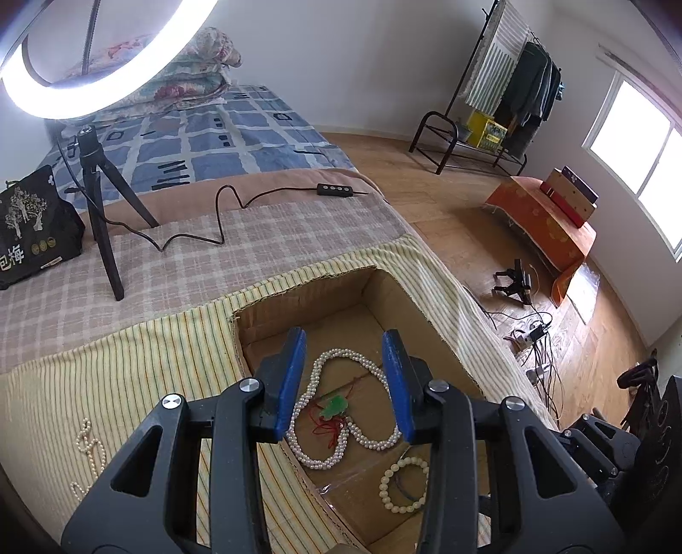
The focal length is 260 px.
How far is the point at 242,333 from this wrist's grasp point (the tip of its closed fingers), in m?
0.139

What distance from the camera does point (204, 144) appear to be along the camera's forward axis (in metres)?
0.539

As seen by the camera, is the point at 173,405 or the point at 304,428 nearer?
the point at 173,405

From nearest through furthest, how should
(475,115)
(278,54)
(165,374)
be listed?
1. (165,374)
2. (278,54)
3. (475,115)

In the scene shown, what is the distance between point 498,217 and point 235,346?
5.426 feet

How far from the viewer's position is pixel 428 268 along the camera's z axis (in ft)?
1.298

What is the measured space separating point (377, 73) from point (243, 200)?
1565 mm

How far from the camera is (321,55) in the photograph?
1.138 metres

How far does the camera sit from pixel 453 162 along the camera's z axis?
1.882 meters

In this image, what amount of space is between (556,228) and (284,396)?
1.574 metres

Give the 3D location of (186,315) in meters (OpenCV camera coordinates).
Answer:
(-0.168, 0.051, 0.244)

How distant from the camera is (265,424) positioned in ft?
0.213

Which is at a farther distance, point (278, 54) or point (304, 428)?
point (278, 54)

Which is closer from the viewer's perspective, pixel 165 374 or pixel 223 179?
pixel 165 374

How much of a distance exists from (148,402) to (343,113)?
70.95 inches

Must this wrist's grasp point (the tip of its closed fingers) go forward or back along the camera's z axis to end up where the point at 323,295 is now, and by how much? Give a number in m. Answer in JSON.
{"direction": "forward", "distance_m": 0.132}

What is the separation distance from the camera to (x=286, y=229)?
378mm

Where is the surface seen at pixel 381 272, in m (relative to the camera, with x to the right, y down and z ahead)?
(0.042, 0.004, 0.277)

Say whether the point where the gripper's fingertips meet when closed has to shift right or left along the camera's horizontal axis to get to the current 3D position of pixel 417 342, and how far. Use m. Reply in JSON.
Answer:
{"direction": "right", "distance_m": 0.079}

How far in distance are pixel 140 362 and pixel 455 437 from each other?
0.909 ft

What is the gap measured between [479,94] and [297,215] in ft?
5.775

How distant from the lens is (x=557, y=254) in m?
1.095

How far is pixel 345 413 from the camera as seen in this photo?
0.725 ft

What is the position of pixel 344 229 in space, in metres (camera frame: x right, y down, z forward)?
(0.003, -0.063, 0.412)

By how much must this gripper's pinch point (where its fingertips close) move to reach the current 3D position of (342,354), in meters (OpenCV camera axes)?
(0.001, 0.052, 0.126)

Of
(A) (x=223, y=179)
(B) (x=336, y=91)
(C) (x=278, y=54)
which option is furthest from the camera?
(B) (x=336, y=91)

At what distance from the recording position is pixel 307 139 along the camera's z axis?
682 millimetres
